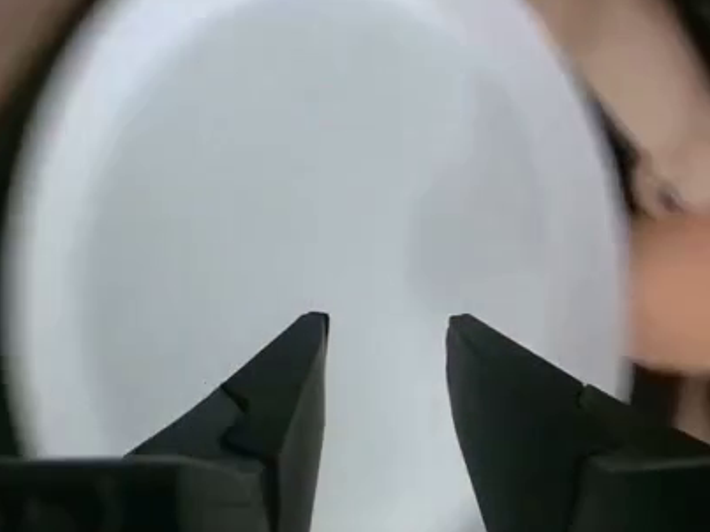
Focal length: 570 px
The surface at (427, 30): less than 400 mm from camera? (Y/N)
Y
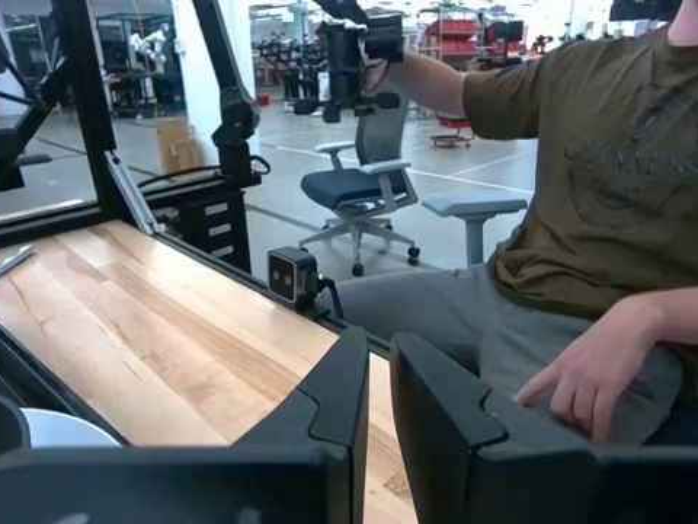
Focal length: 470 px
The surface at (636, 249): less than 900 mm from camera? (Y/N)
Y
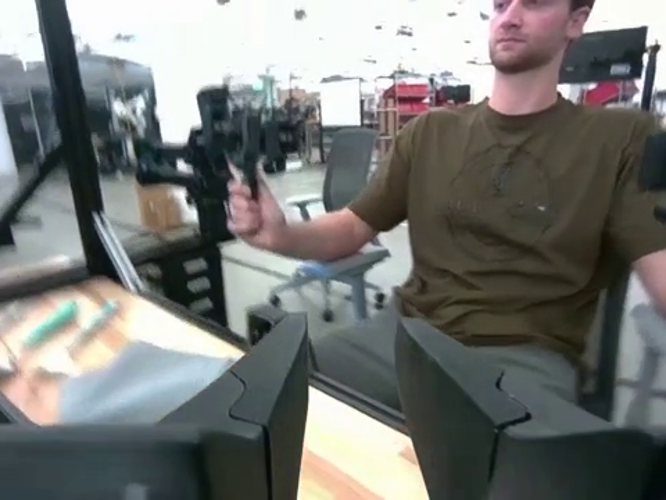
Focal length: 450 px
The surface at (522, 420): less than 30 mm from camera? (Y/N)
N
